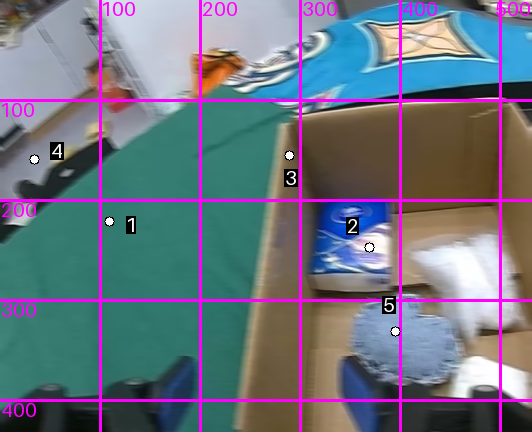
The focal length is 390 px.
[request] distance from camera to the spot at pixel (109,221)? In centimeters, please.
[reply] Somewhere near 45.0cm.
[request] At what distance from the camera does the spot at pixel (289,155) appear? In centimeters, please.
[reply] 24.1cm or so.
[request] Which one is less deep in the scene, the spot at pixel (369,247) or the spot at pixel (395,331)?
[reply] The spot at pixel (395,331), it seems.
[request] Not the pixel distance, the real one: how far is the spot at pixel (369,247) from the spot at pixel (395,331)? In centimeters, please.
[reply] It comes to 6.3cm.
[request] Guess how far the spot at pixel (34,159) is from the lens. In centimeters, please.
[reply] About 210.0cm from the camera.
